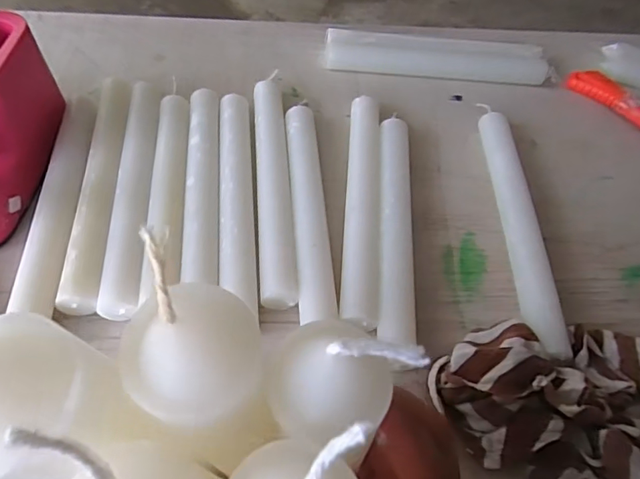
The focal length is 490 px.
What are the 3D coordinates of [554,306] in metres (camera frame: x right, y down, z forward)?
(0.181, 0.052, 0.380)

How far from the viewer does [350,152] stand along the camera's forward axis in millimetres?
476

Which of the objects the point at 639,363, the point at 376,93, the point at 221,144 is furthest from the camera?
the point at 376,93

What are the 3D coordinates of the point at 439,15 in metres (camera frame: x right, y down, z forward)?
(0.486, -0.913, 2.006)

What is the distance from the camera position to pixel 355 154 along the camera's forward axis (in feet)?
1.554

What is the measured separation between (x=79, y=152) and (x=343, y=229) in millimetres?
246

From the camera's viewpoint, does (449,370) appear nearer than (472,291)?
Yes

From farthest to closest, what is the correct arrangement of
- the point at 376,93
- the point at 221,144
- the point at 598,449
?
the point at 376,93 > the point at 221,144 > the point at 598,449

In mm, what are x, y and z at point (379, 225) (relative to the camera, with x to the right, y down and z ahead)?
(51, -12, 421)

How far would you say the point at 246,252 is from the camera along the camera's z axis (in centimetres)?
39.6

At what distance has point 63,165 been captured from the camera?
0.430 meters

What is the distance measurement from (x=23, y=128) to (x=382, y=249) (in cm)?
31.2

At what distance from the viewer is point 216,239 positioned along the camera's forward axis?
40.1 centimetres

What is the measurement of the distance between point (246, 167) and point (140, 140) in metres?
0.102

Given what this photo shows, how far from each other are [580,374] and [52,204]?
0.426 meters

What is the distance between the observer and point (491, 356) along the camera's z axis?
1.136ft

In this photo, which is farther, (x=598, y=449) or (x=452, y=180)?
(x=452, y=180)

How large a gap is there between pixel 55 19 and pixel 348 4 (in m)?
1.447

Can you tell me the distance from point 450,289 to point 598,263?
14.6 cm

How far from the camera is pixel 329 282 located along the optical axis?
390mm

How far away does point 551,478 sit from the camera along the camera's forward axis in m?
0.332

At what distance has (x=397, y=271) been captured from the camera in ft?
1.302

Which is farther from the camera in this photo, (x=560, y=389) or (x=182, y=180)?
(x=182, y=180)
